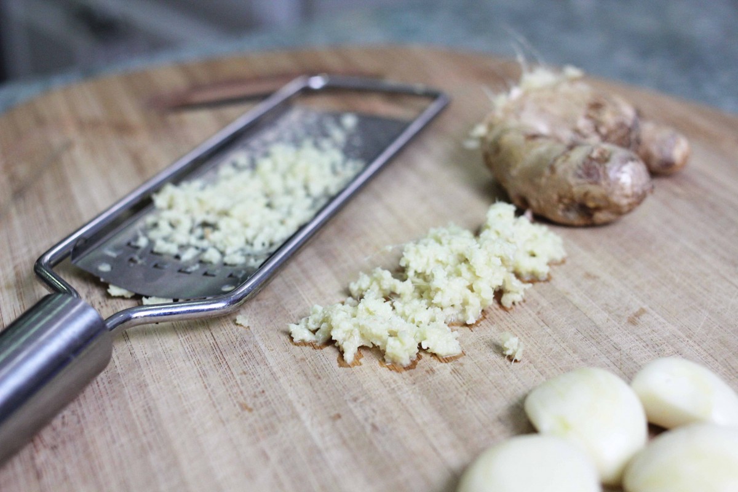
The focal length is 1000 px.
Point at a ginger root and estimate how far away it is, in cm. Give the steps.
Pixel: (574, 148)
Edge pixels: (483, 125), (676, 170)
Size in the image = √((676 - 483)² + (170 - 125)²) = 198 px
Physical size ≈ 5.8 cm
Distance = focal length × physical size / size in the image = 1000 × 5.8 / 198 = 29.3 cm
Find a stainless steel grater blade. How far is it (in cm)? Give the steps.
Pixel: (222, 276)
Edge pixels: (107, 281), (402, 119)
Size in the image = √((402 - 107)² + (281 - 119)²) = 337 px
Physical size ≈ 9.1 cm
Distance = focal length × physical size / size in the image = 1000 × 9.1 / 337 = 27.0 cm
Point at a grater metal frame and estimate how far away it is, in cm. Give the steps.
Pixel: (285, 248)
Edge pixels: (55, 292), (432, 88)
Size in the image = √((432 - 55)² + (292 - 88)²) = 429 px
Physical size ≈ 11.6 cm
Distance = focal length × physical size / size in the image = 1000 × 11.6 / 429 = 27.0 cm
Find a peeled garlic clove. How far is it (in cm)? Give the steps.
Pixel: (591, 417)
Edge pixels: (542, 384), (639, 448)
Size in the image = √((639 - 542)² + (448 - 384)²) = 116 px
Physical size ≈ 2.5 cm
Distance = focal length × physical size / size in the image = 1000 × 2.5 / 116 = 21.6 cm
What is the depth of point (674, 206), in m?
0.292
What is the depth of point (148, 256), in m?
0.270
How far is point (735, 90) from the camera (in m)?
0.378
